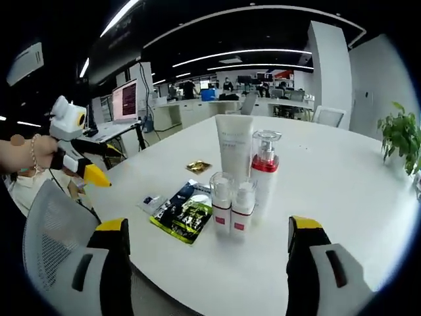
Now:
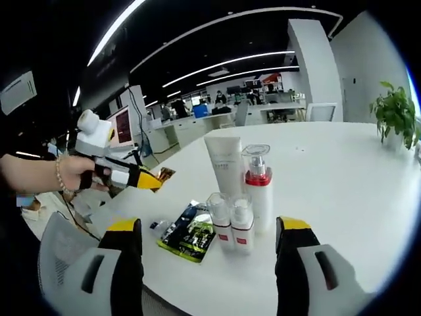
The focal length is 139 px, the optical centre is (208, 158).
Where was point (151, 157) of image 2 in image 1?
[153, 133]
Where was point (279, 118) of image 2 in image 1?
[286, 114]
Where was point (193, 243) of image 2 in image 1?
[187, 223]
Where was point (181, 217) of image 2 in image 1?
[177, 195]
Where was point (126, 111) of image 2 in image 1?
[134, 84]
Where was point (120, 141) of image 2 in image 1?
[124, 113]
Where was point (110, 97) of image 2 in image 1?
[119, 69]
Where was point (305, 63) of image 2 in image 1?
[320, 66]
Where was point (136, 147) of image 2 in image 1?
[139, 120]
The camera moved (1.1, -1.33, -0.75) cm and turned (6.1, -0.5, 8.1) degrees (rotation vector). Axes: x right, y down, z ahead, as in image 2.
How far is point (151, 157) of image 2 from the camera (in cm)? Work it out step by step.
Same point in image 1: (153, 133)
Lens distortion: small
With the camera's turn undone = (153, 133) rotated by (-6.1, 0.5, -8.1) degrees = (153, 156)
Shift in x = 153 - 151 = 2 px, too small to triangulate
Estimated depth ≈ 372.0 cm
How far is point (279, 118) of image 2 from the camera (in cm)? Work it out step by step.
Same point in image 1: (286, 114)
Lens distortion: too large to triangulate
Estimated depth ≈ 312.8 cm
